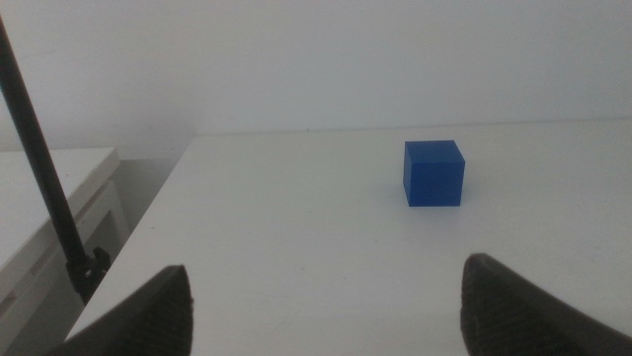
Question: What's the left/right, up/down, in/out move that gets the jaws onto the thin dark rod at [12, 83] in centimetres?
Answer: left by 26.6; up by 1.0; forward by 29.1

Question: Sideways adjustment for the blue cube at [433, 159] in centimetres?
Answer: right by 11.2

Question: Tell me how much farther the gripper must advance to line up with the blue cube at [433, 159]. (in centimetres) Number only.
Answer: 31.8

